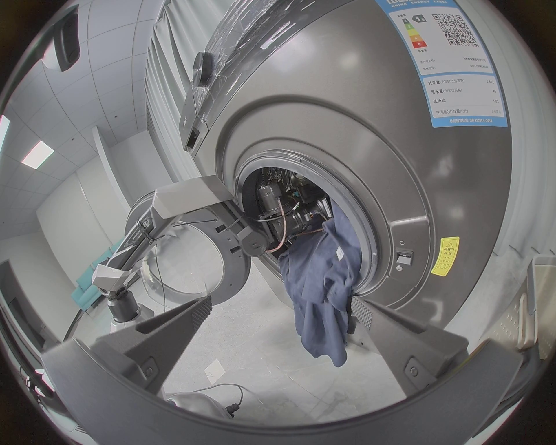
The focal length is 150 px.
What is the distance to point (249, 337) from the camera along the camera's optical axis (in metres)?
0.579

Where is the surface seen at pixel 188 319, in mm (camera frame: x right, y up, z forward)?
(-50, -54, 67)

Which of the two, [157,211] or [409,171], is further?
[157,211]

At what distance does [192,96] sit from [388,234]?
41.0 cm

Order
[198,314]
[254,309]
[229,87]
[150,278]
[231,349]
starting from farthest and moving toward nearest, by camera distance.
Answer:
[254,309] → [231,349] → [150,278] → [229,87] → [198,314]

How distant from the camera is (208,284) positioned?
483mm

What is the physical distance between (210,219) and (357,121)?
1.273 feet

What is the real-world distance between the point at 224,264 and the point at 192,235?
0.132 m

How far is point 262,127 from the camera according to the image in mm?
185

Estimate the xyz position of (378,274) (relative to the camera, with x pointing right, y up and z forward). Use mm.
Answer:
(148, -76, 191)

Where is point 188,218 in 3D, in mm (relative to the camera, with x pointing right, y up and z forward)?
(-249, 11, 380)

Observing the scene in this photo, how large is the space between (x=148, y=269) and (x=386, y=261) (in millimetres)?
647

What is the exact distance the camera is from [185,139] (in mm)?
344

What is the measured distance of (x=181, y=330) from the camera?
59mm

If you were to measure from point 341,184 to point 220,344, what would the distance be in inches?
32.91

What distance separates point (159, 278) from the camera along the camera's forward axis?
17.26 inches

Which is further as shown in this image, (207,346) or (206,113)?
(207,346)

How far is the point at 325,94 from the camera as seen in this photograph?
10.5 cm

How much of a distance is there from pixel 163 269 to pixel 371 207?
0.603 m

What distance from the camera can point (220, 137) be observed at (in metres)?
0.247

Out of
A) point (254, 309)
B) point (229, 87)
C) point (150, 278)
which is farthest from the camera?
point (254, 309)

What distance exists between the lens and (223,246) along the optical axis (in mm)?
423

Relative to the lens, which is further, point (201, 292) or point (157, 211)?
point (201, 292)
